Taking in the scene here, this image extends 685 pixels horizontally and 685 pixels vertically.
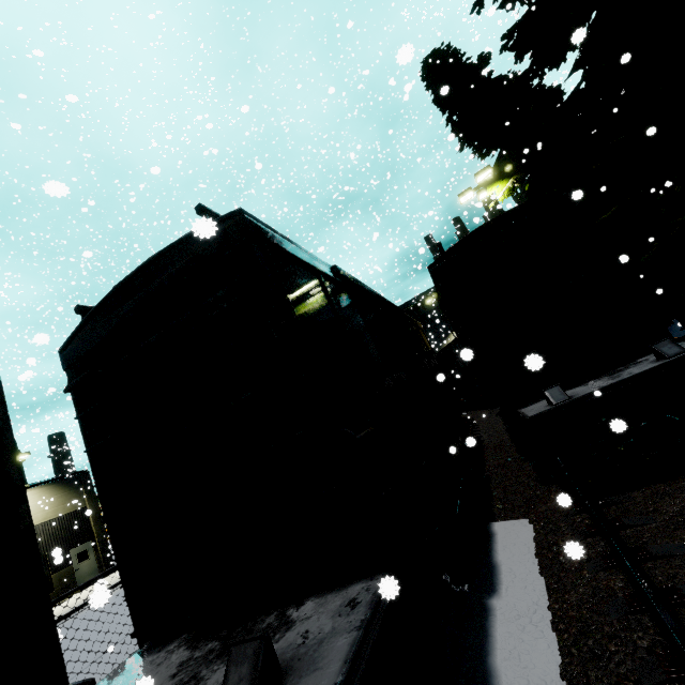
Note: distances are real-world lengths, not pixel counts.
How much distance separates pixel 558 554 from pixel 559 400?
224cm

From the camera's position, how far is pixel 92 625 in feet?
42.1

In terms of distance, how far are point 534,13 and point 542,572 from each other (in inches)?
480

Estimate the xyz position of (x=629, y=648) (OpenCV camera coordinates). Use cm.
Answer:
(238, 253, 283)

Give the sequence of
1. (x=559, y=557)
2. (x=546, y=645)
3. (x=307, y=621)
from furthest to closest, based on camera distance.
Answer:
(x=559, y=557) > (x=546, y=645) > (x=307, y=621)

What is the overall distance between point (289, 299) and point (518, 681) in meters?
4.00

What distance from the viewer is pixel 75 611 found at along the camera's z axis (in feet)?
55.4

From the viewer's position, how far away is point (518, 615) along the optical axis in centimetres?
374

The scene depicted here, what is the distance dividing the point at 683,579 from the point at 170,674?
4.59m

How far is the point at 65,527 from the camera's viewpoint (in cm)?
2484

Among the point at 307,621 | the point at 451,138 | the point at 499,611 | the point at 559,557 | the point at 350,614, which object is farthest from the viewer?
the point at 451,138

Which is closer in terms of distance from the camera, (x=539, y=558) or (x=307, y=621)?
(x=307, y=621)

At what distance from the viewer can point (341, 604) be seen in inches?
98.2

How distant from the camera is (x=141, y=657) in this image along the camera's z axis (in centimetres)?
321

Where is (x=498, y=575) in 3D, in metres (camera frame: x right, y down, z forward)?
(2.08, 3.10, 4.57)

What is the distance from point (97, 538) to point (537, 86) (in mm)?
43749

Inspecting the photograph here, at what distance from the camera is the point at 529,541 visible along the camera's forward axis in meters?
5.14

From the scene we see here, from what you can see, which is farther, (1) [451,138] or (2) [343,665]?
(1) [451,138]

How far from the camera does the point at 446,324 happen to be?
173 feet

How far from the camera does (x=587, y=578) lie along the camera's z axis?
380 centimetres

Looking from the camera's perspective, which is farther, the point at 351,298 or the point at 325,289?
the point at 351,298

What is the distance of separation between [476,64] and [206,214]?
17.0 m

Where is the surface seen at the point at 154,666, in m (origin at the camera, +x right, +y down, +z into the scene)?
(-1.59, 2.75, 2.91)
